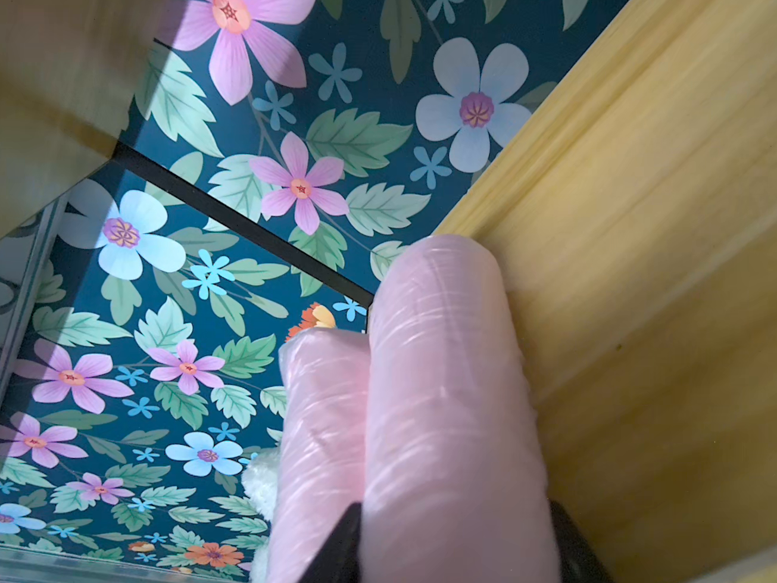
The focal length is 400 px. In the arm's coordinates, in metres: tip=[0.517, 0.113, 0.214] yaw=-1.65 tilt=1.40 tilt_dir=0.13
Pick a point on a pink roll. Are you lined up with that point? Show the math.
Pink roll: pixel (442, 411)
Spot straight below the gripper: (464, 526)
Error right in the image ≈ 0.015 m (measured in the arm's xy plane; from this camera angle, the point appears left of the landing spot)
Error up in the image ≈ 0.014 m
Image right, in the arm's axes = (cos(yaw), sin(yaw)) = (cos(-1.65), sin(-1.65)) = (-0.079, -0.997)
Image up, in the arm's axes = (-sin(yaw), cos(yaw)) = (0.997, -0.079)
Move = error right × image right + error up × image up = 0.015 × (-0.079, -0.997) + 0.014 × (0.997, -0.079) = (0.013, -0.016) m
New position = tip + move = (0.517, 0.113) + (0.013, -0.016) = (0.530, 0.097) m
Length of the move = √(0.013² + (-0.016)²) = 0.021 m
Lined up (within 0.02 m)? 0.021 ≥ 0.02, so no
